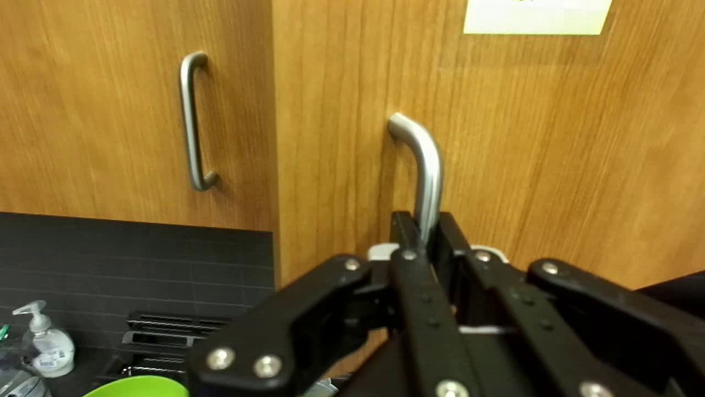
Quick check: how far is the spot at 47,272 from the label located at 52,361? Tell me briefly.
Roughly 17.4 cm.
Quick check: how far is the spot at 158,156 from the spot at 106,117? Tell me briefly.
Roughly 4.7 cm.
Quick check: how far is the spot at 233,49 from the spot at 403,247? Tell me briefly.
Roughly 21.6 cm.
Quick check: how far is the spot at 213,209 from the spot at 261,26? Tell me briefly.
Roughly 15.6 cm.
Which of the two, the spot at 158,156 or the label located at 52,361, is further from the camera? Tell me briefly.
Farther: the label located at 52,361
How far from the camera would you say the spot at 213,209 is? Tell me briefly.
Maybe 34.7 cm.
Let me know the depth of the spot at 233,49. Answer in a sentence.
It's about 28.5 cm away.
